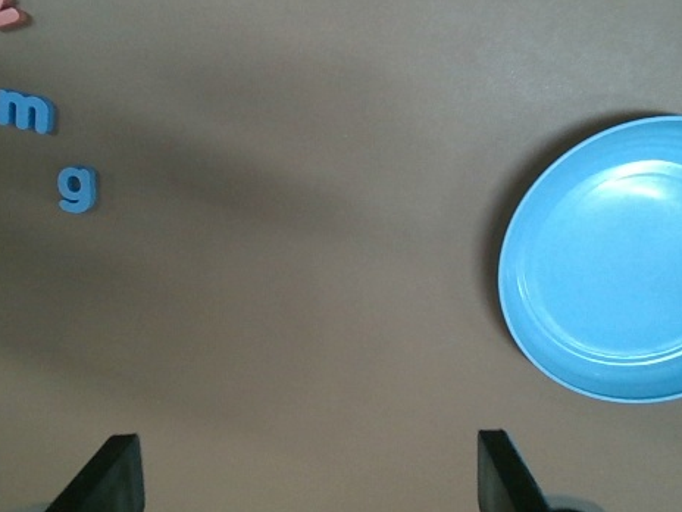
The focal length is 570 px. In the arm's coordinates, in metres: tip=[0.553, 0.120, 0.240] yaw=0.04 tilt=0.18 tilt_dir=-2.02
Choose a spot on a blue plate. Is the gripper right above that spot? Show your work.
Blue plate: at (657, 259)
Spot straight below the gripper: (359, 222)
Offset right in the picture: about 0.203 m
Offset up in the picture: about -0.023 m
Picture right, in the arm's axes = (cos(yaw), sin(yaw)) = (cos(0.04), sin(0.04)) = (0.999, 0.040)
Picture up, in the arm's axes = (-sin(yaw), cos(yaw)) = (-0.040, 0.999)
Move = offset right * picture right + offset up * picture up = 0.203 * (0.999, 0.040) + (-0.023) * (-0.040, 0.999) = (0.204, -0.015) m
Target = tip + move = (0.553, 0.120) + (0.204, -0.015) = (0.757, 0.105) m
Distance to move = sqrt(0.204^2 + (-0.015)^2) = 0.205 m
Lined up (within 0.02 m)? 0.205 >= 0.02, so no
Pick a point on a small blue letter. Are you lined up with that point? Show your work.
Small blue letter: at (78, 178)
Spot straight below the gripper: (359, 222)
Offset right in the picture: about -0.195 m
Offset up in the picture: about 0.033 m
Picture right, in the arm's axes = (cos(yaw), sin(yaw)) = (cos(0.04), sin(0.04)) = (0.999, 0.040)
Picture up, in the arm's axes = (-sin(yaw), cos(yaw)) = (-0.040, 0.999)
Move = offset right * picture right + offset up * picture up = -0.195 * (0.999, 0.040) + 0.033 * (-0.040, 0.999) = (-0.196, 0.025) m
Target = tip + move = (0.553, 0.120) + (-0.196, 0.025) = (0.357, 0.145) m
Distance to move = sqrt((-0.196)^2 + 0.025^2) = 0.198 m
Lined up (within 0.02 m)? 0.198 >= 0.02, so no
